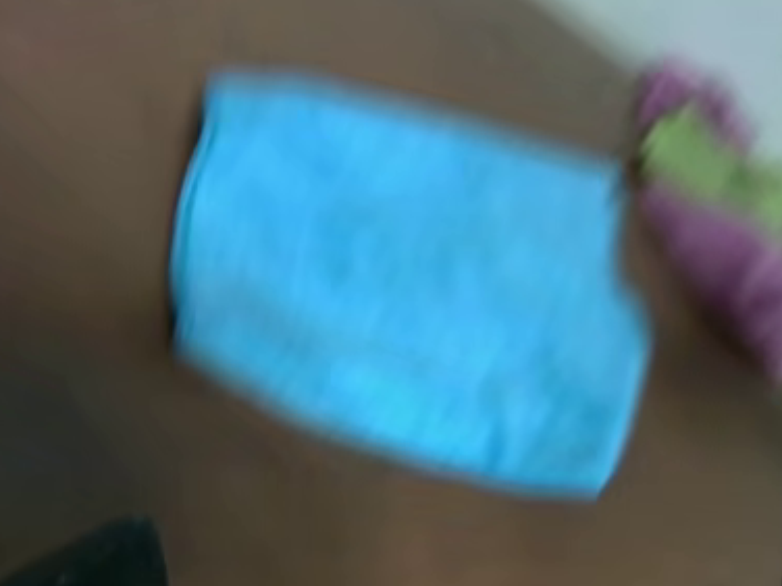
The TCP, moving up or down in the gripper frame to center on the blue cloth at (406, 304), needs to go 54 millimetres down.
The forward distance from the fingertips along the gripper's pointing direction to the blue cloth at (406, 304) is 199 millimetres.
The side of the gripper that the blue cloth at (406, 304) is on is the left.
